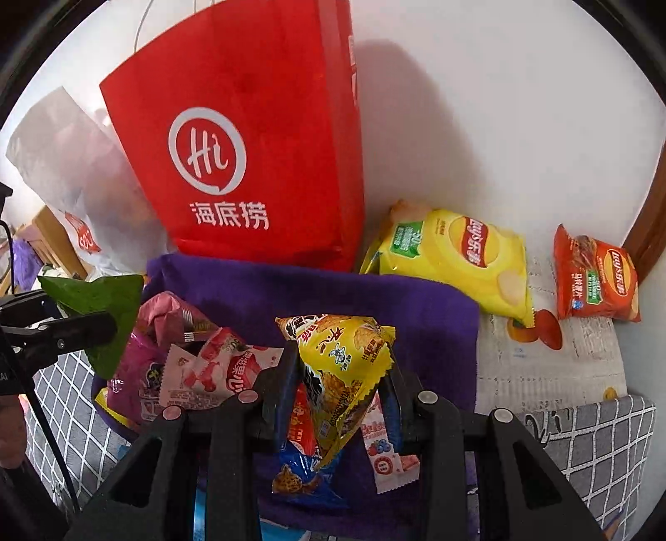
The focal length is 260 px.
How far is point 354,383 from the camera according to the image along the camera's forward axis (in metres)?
0.087

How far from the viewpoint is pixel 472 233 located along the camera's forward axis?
24.3 cm

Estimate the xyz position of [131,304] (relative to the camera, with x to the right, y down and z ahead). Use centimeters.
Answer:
(-12.7, 1.3, 12.1)

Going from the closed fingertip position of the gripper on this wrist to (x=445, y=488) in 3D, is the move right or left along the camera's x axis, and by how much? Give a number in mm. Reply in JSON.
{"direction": "right", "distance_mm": 24}

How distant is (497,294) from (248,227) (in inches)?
9.54

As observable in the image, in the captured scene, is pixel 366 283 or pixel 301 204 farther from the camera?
pixel 366 283

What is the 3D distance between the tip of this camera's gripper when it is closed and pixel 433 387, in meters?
0.090

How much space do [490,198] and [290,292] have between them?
10.09 inches

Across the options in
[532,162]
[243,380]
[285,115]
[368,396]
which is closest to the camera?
[368,396]

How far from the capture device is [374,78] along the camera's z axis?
0.629 feet

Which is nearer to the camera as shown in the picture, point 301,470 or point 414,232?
point 301,470

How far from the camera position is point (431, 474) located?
0.046 metres

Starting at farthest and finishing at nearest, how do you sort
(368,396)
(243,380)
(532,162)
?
(532,162), (243,380), (368,396)

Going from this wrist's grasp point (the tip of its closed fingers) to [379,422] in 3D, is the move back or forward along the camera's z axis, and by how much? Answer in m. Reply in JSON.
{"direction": "forward", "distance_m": 0.020}

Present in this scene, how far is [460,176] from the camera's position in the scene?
0.251m

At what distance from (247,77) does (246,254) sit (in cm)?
17.3

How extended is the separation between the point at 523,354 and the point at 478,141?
0.225m

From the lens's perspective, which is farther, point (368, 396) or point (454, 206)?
point (454, 206)

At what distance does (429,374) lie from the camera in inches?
7.08

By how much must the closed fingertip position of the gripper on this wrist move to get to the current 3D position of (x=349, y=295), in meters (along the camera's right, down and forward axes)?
(0.010, -0.026, 0.105)

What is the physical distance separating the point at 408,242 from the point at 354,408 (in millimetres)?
183

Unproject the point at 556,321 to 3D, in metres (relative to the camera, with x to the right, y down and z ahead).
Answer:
(0.253, 0.045, 0.216)

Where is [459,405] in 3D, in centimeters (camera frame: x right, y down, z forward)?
(8.2, 8.2, 14.6)

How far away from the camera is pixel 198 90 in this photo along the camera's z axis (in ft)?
0.408

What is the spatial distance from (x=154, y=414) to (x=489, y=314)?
0.319m

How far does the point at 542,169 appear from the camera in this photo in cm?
20.9

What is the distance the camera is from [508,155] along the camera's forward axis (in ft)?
0.702
